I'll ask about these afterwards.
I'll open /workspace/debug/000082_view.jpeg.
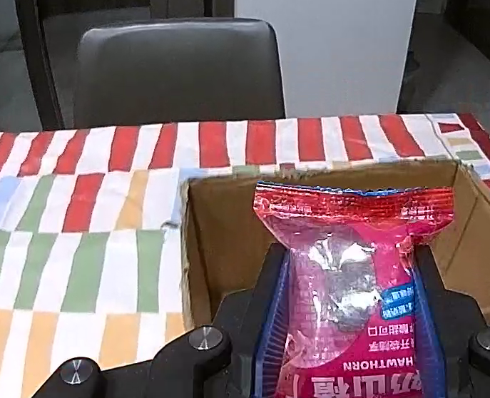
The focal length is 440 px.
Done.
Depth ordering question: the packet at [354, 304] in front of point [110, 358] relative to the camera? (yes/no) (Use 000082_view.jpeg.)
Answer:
yes
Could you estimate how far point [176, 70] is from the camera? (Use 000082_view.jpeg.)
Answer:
73.2 centimeters
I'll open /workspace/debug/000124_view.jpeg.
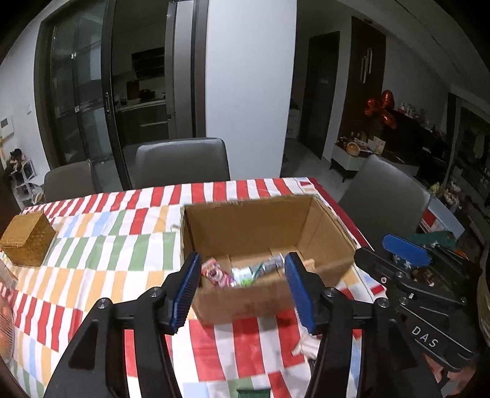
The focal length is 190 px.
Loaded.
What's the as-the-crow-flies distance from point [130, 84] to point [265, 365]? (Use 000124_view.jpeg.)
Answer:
393.1 centimeters
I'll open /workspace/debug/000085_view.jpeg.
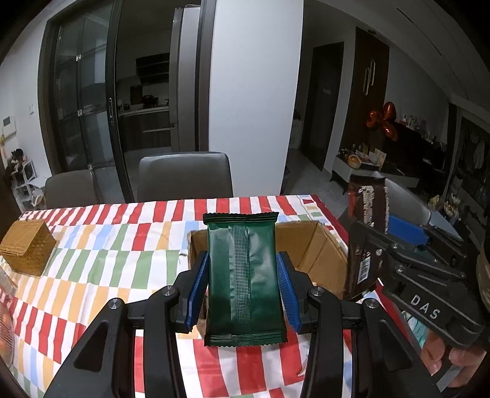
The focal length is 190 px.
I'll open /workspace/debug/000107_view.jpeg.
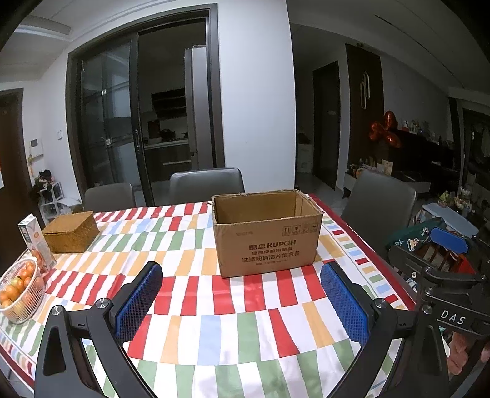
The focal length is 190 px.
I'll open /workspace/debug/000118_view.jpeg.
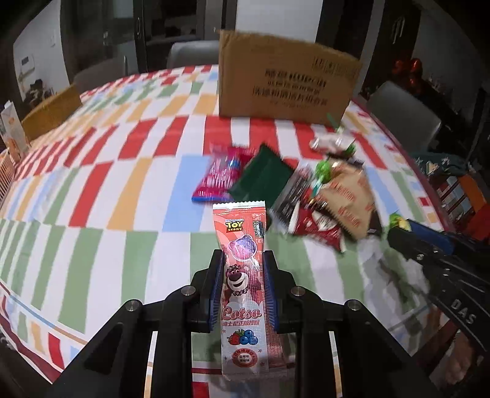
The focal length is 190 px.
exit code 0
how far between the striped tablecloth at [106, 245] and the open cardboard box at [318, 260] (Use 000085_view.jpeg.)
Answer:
52.8 centimeters
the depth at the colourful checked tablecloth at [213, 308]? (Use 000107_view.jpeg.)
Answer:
34.2 centimeters
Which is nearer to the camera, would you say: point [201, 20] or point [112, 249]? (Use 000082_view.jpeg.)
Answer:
point [112, 249]
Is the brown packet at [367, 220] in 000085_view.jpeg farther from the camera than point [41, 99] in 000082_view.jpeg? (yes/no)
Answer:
no
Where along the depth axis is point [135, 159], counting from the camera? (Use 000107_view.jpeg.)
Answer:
155.6 centimeters
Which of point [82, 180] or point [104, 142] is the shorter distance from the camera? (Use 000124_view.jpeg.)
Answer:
point [82, 180]
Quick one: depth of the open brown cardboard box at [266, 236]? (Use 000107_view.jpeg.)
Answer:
38.5 centimeters
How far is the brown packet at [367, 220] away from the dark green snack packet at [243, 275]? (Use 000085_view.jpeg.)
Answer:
11.2 centimeters
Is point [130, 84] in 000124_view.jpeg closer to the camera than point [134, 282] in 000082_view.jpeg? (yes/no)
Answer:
no
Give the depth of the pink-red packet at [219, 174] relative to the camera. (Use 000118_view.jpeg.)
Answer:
18.7 centimeters
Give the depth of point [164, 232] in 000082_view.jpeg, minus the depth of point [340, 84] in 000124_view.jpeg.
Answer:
-135.4 centimeters
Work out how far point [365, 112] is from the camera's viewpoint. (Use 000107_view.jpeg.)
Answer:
210.8 centimeters
